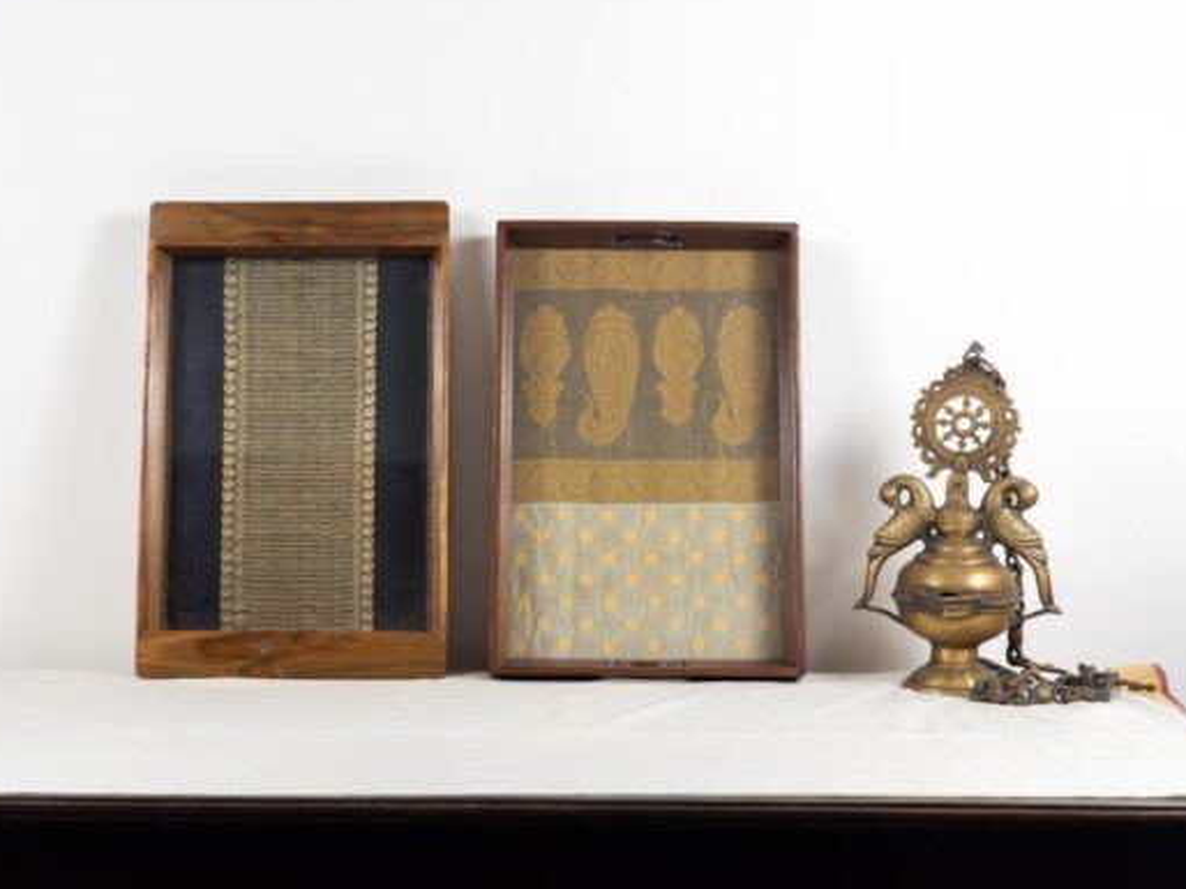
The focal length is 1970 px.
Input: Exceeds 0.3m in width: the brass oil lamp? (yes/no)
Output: No
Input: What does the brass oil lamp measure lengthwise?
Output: About 0.30m
